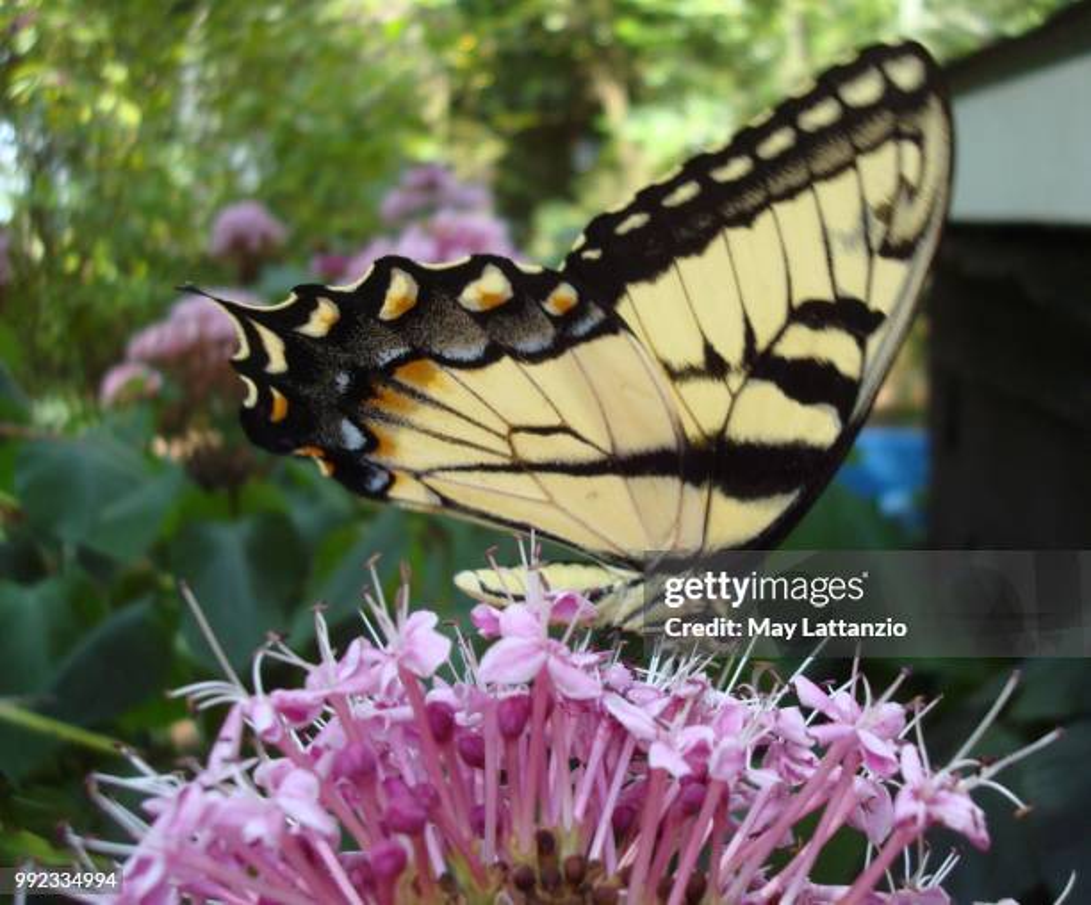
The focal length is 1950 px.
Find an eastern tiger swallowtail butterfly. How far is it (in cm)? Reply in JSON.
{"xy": [637, 344], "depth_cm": 22.1}
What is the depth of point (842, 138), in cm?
20.8
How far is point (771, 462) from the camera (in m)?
0.217
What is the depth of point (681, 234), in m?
0.219
